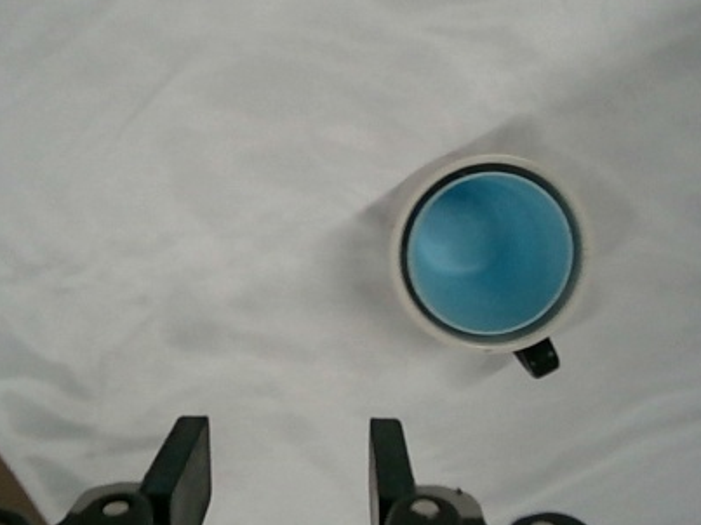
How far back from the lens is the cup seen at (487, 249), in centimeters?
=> roughly 38.6 centimeters
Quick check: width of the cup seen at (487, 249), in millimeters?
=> roughly 97 millimeters
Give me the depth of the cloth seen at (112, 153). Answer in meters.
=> roughly 0.387 meters
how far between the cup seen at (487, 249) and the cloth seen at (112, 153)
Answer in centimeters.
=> roughly 22.2 centimeters
